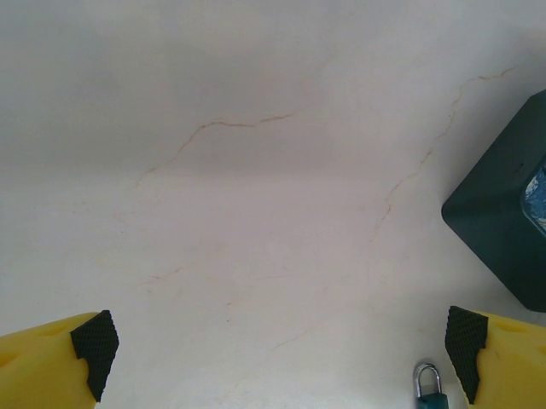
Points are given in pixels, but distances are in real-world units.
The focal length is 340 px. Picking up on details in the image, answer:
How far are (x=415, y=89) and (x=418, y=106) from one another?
0.016 metres

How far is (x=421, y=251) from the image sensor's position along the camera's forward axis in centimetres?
26.9

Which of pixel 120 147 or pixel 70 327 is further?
pixel 120 147

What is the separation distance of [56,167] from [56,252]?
5.7 centimetres

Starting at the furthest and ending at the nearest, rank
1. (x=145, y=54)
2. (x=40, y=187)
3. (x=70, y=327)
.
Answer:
(x=145, y=54) → (x=40, y=187) → (x=70, y=327)

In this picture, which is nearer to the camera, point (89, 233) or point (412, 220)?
point (89, 233)

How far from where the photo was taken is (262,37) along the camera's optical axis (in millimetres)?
267

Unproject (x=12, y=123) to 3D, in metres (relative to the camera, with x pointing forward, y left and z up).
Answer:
(0.222, 0.175, 0.054)

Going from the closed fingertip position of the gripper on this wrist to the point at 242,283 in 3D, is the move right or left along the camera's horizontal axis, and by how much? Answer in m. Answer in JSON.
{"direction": "left", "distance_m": 0.023}

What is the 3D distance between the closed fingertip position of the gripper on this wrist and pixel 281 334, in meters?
0.155

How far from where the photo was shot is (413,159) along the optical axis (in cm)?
27.9

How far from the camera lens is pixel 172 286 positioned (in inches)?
8.96

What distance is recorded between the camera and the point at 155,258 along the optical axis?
0.748 feet

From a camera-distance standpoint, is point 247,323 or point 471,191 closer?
point 247,323

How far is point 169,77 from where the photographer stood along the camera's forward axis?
24.7 centimetres

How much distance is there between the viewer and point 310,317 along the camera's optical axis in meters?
0.244

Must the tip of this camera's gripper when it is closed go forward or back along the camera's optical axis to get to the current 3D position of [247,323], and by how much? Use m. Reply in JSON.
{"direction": "forward", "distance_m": 0.141}

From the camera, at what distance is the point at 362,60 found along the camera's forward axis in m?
0.283

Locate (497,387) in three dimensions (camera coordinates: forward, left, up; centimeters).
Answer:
(7.4, -5.0, -4.1)

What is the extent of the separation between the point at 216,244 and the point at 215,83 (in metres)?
0.121

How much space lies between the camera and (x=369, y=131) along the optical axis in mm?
275

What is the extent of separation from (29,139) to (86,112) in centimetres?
4.0

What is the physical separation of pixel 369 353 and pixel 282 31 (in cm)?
26.1

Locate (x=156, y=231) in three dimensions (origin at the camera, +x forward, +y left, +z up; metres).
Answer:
(0.231, 0.080, -0.019)

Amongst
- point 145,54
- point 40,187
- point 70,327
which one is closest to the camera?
point 70,327

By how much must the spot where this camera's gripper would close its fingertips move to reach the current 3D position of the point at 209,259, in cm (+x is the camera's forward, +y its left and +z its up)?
(14.2, 4.6, -0.4)

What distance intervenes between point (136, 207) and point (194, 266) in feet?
0.185
